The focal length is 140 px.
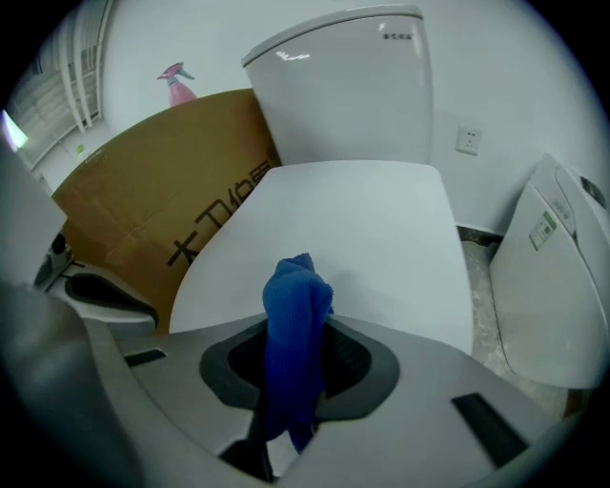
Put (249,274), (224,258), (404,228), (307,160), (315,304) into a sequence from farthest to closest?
(307,160) > (224,258) > (249,274) > (404,228) > (315,304)

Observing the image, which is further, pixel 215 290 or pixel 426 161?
pixel 426 161

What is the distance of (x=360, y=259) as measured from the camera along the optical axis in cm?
14.0

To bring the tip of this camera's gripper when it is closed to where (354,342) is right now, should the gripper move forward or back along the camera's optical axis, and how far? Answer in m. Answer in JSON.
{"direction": "back", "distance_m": 0.043}

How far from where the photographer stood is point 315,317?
0.08 meters

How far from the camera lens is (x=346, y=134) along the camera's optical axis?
0.795 feet

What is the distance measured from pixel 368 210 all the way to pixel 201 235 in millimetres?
295

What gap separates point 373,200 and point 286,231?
12.7 cm

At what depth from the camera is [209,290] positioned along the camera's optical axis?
0.572 ft

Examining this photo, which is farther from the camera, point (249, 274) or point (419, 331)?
point (249, 274)

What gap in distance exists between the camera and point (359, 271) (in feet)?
0.44

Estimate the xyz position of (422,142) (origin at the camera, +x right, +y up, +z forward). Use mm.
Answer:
(214, 183, 186)

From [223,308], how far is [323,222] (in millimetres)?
166

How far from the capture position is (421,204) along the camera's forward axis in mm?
153

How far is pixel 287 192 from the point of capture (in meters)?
0.26

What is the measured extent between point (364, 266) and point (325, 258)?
0.136ft

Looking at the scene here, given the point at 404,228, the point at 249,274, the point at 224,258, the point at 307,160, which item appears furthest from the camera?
the point at 307,160

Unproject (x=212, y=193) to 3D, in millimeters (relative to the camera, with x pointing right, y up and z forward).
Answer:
(-188, 99, 252)

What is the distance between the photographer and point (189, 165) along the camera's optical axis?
0.20 m

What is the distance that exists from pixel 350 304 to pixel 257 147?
15.92 inches

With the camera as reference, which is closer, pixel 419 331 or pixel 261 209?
pixel 419 331

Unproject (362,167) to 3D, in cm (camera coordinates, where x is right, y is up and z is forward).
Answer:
(10.3, 13.6, 23.1)

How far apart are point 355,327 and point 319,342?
0.97 inches

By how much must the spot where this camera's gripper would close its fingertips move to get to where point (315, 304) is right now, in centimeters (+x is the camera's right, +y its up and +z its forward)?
(1.3, 1.5, -2.2)

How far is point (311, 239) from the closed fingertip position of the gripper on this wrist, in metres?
0.09

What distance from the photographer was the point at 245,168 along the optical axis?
12.22 inches

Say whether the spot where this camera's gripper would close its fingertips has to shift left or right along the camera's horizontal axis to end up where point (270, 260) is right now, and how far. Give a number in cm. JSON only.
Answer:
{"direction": "left", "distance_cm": 3.7}
